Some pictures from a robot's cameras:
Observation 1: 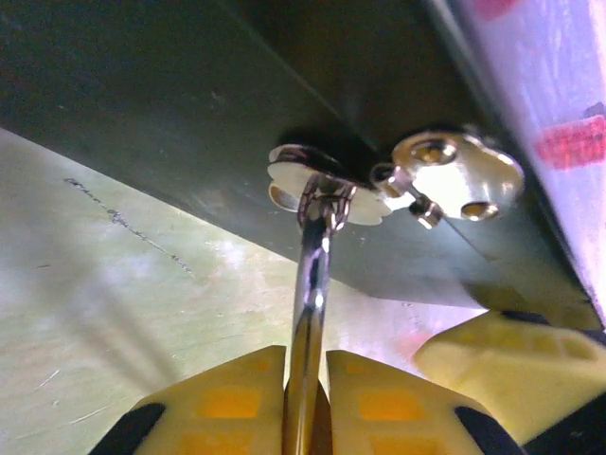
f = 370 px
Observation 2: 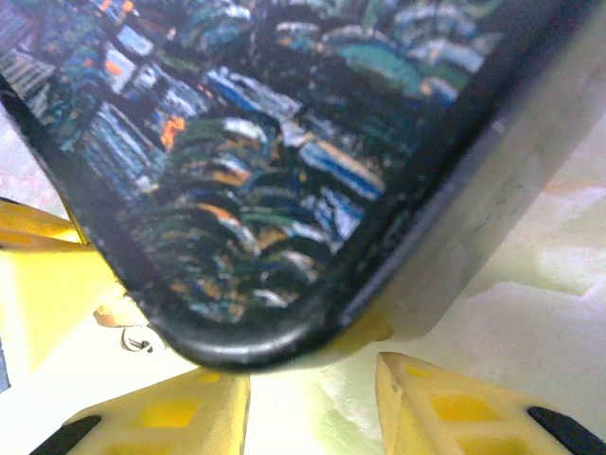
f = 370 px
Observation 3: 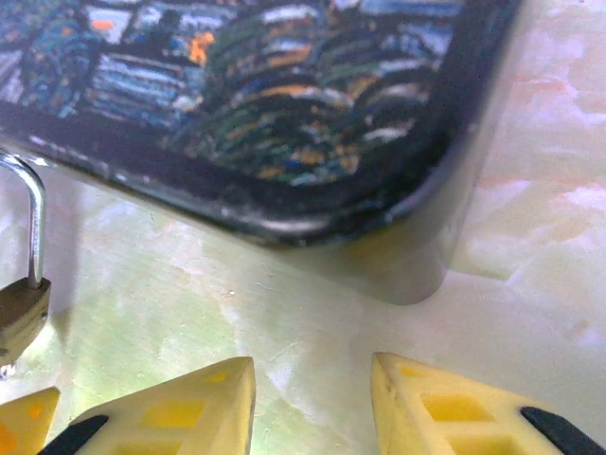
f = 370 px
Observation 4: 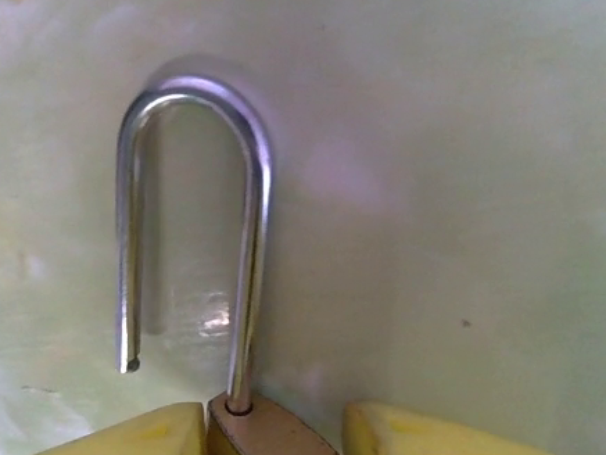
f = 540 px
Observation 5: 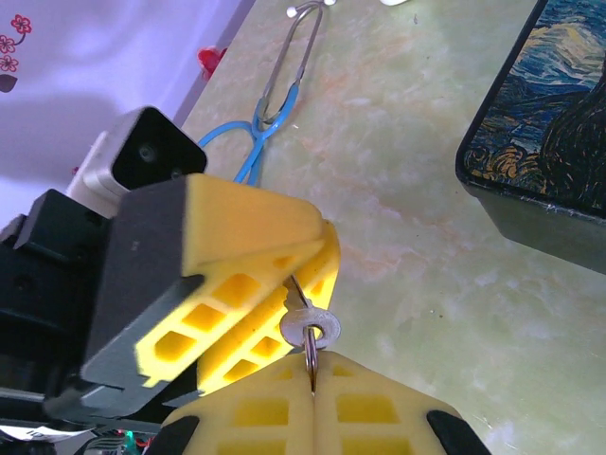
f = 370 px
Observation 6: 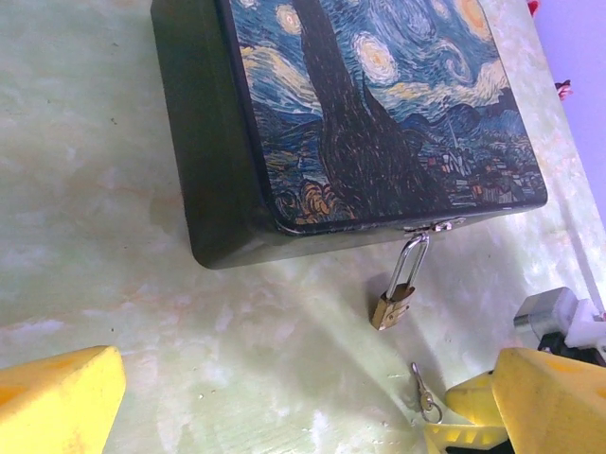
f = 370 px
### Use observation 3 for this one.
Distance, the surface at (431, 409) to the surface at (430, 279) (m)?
roughly 0.033 m

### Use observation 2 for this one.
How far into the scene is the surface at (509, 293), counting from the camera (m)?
0.097 m from the camera.

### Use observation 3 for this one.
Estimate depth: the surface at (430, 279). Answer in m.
I'd say 0.094 m.

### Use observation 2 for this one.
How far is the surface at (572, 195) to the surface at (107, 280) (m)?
0.139 m

